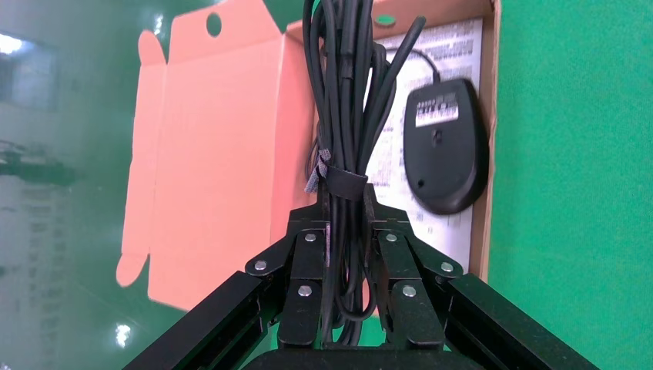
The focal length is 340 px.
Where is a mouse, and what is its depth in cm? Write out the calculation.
Pixel: (447, 147)
Opposite edges: (445, 81), (445, 214)
Size in the image = 214 - 81 = 133 px
Physical size: about 9.2 cm
Depth = focal length * physical size / size in the image = 340 * 9.2 / 133 = 23.5 cm
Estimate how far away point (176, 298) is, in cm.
35.9
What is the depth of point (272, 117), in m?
0.298
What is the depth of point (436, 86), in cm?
23.7
